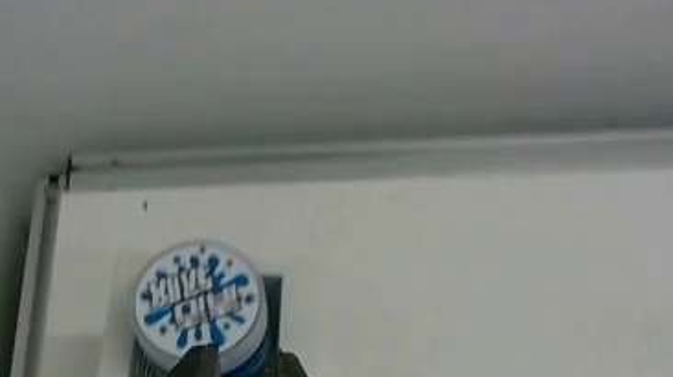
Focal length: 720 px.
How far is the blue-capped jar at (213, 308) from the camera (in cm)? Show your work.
Actual size: about 6.3 cm
Edges: (131, 304), (265, 311)
Size in the image = sqrt((265 - 131)^2 + (311 - 304)^2) = 134 px
Distance from the camera = focal length * actual size / size in the image = 720 * 6.3 / 134 = 33.9 cm
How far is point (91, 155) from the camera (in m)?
0.617
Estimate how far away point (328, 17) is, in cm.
52.1
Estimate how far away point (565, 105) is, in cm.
60.2
